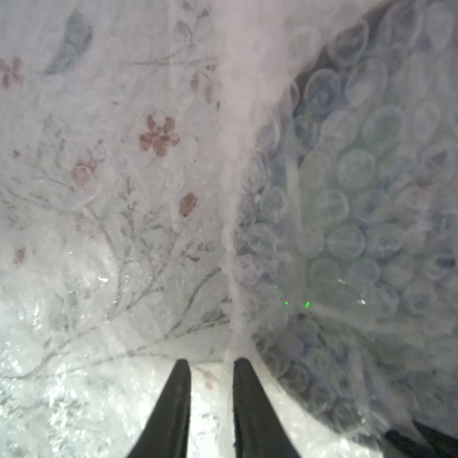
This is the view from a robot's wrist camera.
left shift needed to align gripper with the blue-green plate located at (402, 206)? nope
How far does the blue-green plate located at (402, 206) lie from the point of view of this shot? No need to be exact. 0.09 m
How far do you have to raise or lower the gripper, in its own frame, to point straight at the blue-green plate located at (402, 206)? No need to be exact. up 0.05 m
